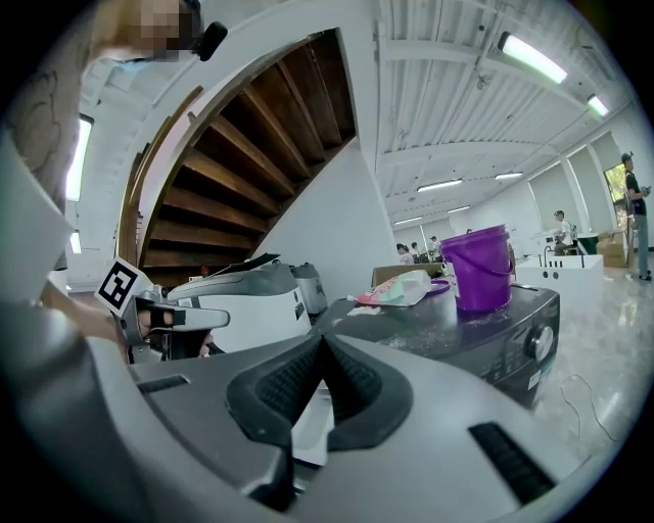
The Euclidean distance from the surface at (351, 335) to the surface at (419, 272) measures 0.33 m.
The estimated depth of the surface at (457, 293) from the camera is 0.29 m.
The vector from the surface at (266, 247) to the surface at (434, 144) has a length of 2.99 m.
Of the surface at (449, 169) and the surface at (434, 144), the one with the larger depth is the surface at (449, 169).
